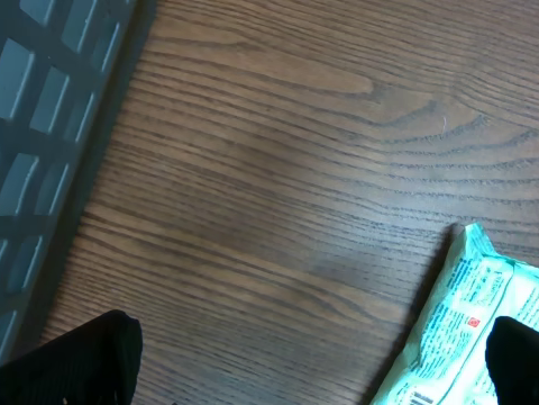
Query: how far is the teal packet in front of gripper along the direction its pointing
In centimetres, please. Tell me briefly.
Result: It's 7.6 centimeters.
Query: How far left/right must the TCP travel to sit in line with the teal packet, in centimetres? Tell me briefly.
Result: 9.2 centimeters to the right.
